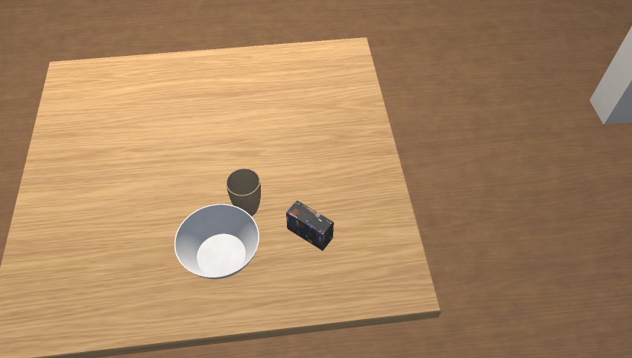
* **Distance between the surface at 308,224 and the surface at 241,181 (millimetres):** 162 mm
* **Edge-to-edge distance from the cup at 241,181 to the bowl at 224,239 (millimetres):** 7 mm
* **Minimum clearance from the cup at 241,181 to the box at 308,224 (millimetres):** 61 mm
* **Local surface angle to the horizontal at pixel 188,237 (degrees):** 64 deg
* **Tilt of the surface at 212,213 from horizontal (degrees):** 67 deg
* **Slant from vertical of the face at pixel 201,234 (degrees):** 30 deg
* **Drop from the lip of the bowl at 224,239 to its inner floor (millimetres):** 57 mm
